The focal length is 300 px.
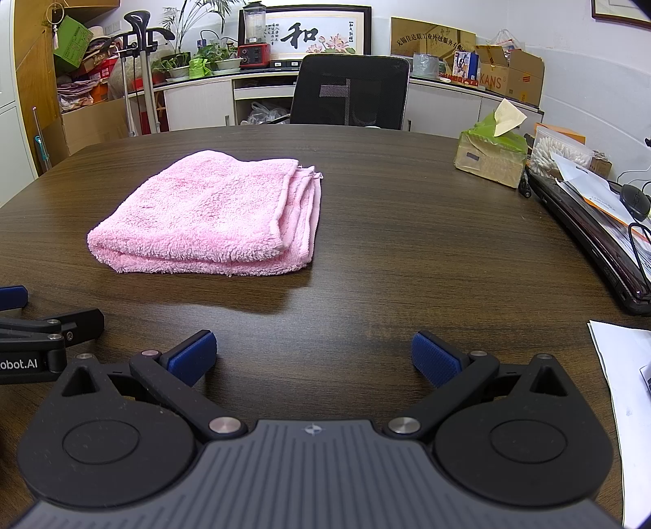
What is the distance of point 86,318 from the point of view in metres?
0.131

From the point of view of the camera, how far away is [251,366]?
14.0cm

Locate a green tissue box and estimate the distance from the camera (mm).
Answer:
(490, 157), 321 mm

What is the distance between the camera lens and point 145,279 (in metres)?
0.187

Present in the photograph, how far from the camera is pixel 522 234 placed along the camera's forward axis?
237 mm

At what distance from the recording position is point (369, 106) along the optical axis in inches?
36.82

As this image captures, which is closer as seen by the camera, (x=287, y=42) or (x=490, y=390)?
(x=490, y=390)

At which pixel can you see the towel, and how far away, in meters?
(216, 212), 0.212 meters

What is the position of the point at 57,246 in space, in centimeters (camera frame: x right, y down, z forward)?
(-26.0, -1.8, 22.0)

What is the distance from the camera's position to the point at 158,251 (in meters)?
0.176

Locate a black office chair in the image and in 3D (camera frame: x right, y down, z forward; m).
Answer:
(350,92), at (0.121, -0.613, 0.945)

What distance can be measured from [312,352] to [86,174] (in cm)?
48.3

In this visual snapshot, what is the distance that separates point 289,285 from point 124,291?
116 mm

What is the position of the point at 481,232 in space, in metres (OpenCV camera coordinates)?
(0.146, -0.028, 0.237)

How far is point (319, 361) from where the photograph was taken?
144 mm

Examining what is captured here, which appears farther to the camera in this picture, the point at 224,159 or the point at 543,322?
the point at 224,159

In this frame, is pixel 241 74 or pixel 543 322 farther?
pixel 241 74

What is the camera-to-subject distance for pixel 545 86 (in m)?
1.088

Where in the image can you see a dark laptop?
(590, 240)

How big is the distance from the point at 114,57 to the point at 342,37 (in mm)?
1574

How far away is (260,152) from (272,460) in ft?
1.286
